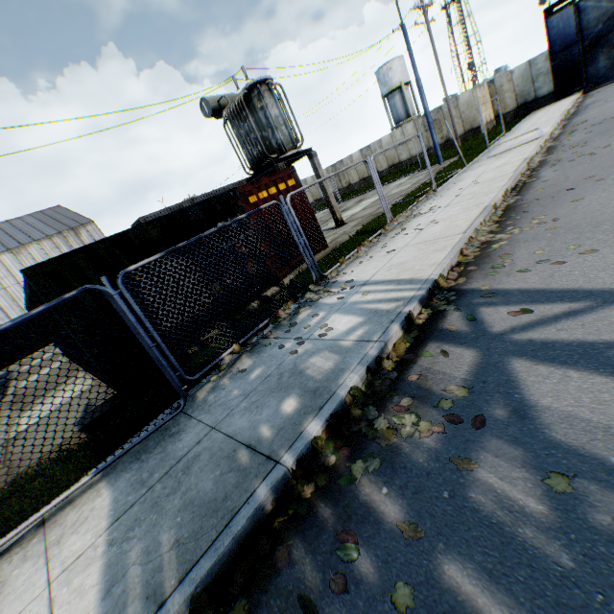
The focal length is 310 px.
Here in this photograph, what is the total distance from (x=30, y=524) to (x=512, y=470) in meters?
4.88

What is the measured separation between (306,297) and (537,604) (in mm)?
5576

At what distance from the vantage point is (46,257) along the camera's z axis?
39.8 metres

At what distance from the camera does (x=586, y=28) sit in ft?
69.5

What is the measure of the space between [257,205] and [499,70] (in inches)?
3600

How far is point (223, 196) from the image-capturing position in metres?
8.52

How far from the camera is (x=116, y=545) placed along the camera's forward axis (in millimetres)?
2814

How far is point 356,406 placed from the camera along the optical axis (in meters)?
3.33

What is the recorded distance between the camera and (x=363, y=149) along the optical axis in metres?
31.8

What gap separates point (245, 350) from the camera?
552 centimetres

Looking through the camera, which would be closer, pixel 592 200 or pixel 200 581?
pixel 200 581

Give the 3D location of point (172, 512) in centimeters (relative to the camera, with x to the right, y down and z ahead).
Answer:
(-126, 193, 287)

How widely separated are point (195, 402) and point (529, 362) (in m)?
4.33

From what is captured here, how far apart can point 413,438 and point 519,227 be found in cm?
508

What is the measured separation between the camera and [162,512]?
2.93 m

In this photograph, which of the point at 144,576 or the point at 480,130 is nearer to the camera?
the point at 144,576

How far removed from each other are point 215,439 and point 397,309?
3.00 meters

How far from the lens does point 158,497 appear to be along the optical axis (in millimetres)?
3145

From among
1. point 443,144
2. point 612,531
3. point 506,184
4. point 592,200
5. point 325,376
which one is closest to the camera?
point 612,531

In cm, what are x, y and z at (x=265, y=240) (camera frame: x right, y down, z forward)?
(-127, -203, 936)

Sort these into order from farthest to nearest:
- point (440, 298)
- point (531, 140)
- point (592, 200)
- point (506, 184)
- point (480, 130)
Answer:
1. point (480, 130)
2. point (531, 140)
3. point (506, 184)
4. point (592, 200)
5. point (440, 298)

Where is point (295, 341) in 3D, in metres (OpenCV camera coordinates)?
(-0.18, 0.57, 5.11)

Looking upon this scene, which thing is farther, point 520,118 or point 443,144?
point 443,144
